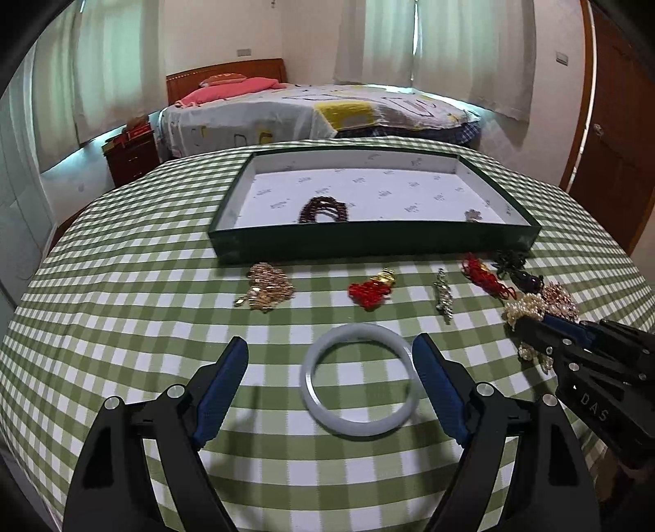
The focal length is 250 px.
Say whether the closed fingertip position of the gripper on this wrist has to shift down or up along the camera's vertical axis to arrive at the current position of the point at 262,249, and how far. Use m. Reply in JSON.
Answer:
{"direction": "up", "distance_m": 0.054}

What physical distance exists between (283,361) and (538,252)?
30.5 cm

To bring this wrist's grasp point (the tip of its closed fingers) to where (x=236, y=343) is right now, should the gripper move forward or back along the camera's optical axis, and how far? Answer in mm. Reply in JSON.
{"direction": "back", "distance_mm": 27}

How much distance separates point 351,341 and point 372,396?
0.129 ft

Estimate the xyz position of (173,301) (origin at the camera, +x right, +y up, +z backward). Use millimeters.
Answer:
(-128, -23, -175)

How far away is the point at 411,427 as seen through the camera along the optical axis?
11.4 centimetres

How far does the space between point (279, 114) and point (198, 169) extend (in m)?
0.38

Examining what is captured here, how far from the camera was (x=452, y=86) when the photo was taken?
1.22 meters

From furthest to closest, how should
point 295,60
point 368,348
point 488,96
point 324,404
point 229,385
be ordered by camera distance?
point 295,60 > point 488,96 > point 368,348 > point 324,404 > point 229,385

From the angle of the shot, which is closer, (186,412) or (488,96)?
(186,412)

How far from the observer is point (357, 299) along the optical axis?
0.18m

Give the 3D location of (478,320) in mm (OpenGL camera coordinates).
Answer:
(112, -35, -164)

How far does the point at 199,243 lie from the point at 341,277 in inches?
5.89

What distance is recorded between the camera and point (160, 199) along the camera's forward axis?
31.3 cm

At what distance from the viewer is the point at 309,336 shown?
0.16 metres

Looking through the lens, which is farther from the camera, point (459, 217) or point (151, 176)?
point (151, 176)

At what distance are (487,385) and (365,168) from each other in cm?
35.1

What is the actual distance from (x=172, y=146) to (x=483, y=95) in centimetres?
231.1

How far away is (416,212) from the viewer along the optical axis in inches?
10.54

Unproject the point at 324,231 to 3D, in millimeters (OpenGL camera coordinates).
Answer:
(-5, 32, -188)

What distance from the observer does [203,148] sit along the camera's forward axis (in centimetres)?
109.5

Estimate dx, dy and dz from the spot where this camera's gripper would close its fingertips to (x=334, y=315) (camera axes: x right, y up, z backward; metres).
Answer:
(0.003, 0.006, -0.040)

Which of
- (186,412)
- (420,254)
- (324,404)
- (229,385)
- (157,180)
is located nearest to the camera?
(186,412)

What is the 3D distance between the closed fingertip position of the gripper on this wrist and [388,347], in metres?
0.04

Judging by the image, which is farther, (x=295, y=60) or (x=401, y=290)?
(x=295, y=60)

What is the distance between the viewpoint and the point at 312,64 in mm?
1943

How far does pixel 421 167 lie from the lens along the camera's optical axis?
362 millimetres
